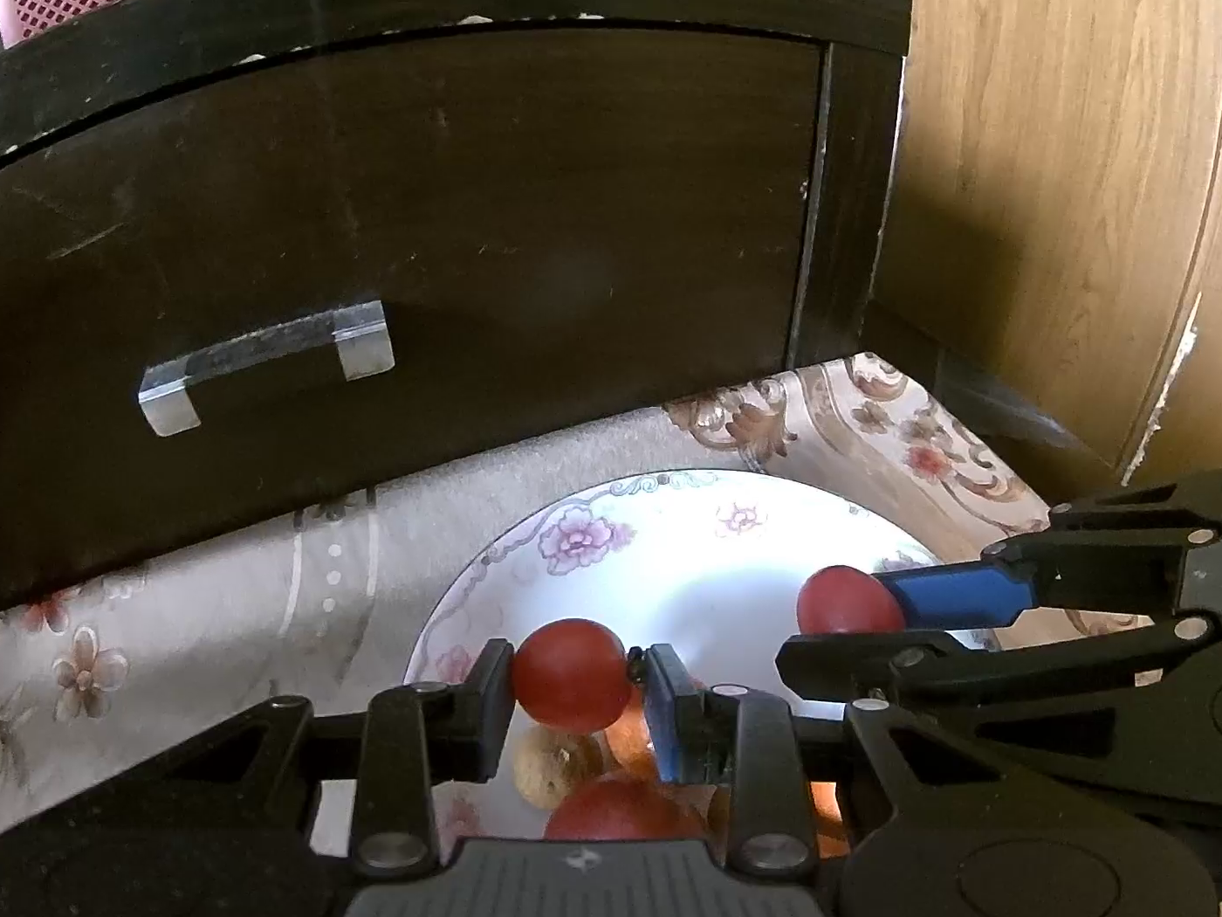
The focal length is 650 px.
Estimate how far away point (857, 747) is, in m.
0.081
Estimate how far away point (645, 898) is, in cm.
5.3
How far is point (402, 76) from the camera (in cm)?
15.4
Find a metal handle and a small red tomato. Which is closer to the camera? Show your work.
Metal handle: pixel (355, 331), depth ≈ 18.5 cm
Small red tomato: pixel (573, 686), depth ≈ 13.1 cm
Depths: 13.1 < 18.5
Answer: small red tomato
